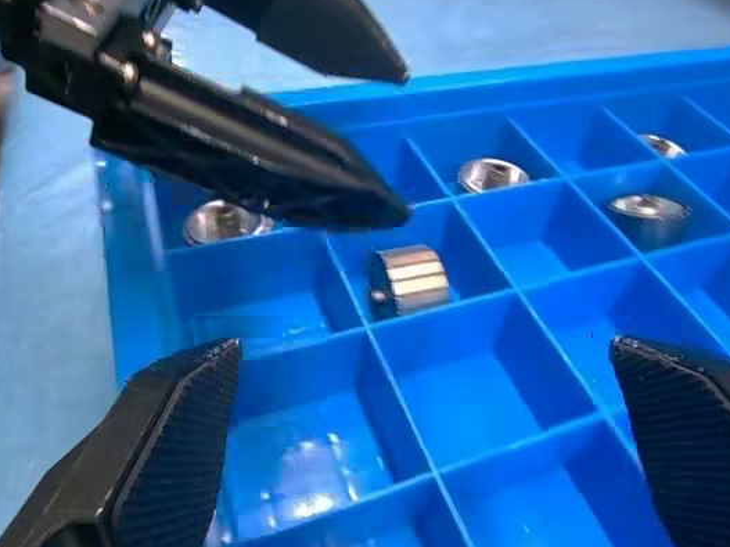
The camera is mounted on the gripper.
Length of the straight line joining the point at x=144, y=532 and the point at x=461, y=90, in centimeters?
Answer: About 22.2 centimeters, straight-line.
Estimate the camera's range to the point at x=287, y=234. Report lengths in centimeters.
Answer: I'd say 20.0 centimeters.
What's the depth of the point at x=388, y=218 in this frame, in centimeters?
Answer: I'd say 14.9 centimeters.
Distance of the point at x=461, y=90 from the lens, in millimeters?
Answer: Depth: 243 millimeters.
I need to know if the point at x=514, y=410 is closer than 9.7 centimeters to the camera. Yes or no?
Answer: No
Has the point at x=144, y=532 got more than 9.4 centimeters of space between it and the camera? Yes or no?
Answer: No
